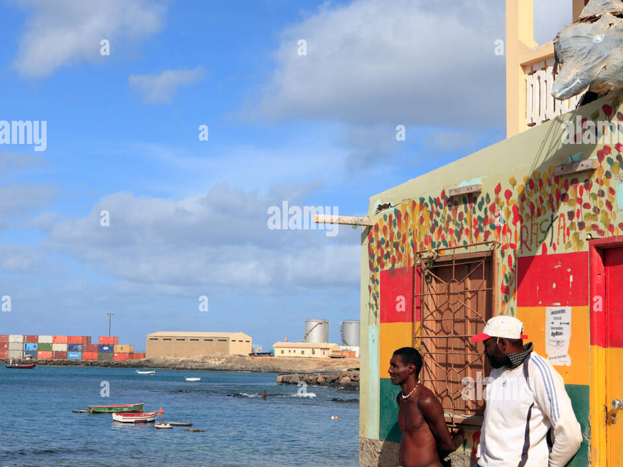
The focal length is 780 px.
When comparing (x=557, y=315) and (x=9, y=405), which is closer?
(x=557, y=315)

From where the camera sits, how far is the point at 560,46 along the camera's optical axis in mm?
6814

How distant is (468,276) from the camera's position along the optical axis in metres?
8.32

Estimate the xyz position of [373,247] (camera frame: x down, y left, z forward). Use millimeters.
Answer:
(185, -827, 10336)

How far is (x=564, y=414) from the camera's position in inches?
211

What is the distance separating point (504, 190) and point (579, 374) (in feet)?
6.94

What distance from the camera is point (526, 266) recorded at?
24.4 feet

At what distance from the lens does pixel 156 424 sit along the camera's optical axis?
40741 millimetres

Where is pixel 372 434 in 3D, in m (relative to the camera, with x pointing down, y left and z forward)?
(2.60, -0.79, 9.97)

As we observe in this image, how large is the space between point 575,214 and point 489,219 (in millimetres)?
1269

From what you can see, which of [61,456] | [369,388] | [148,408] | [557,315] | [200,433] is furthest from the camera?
[148,408]

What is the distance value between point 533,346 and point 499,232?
1.34 metres

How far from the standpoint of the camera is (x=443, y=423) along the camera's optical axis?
6504 mm

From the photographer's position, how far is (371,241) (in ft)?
34.1

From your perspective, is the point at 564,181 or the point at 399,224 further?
the point at 399,224

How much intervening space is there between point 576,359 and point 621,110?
7.05ft

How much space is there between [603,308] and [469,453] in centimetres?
219

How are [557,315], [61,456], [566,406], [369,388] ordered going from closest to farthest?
[566,406] → [557,315] → [369,388] → [61,456]

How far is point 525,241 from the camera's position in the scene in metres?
7.53

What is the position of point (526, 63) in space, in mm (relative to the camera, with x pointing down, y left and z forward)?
(-2211, -2797, 10158)

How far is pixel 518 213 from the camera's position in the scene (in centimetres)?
767

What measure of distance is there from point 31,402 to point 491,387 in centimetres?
6368

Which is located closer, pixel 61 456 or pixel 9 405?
pixel 61 456
